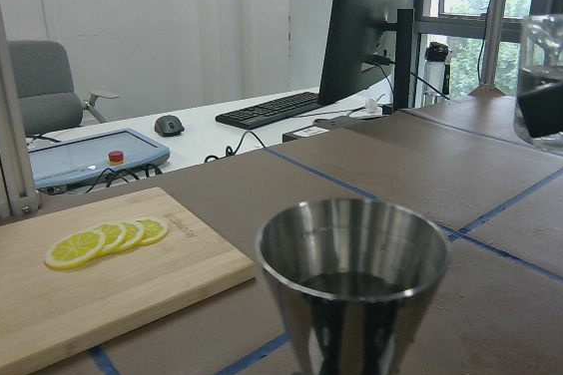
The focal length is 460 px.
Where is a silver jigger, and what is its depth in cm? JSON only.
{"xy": [379, 287], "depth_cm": 19.3}
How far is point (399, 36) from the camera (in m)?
1.15
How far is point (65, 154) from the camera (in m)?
1.01
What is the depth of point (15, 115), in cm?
54.5
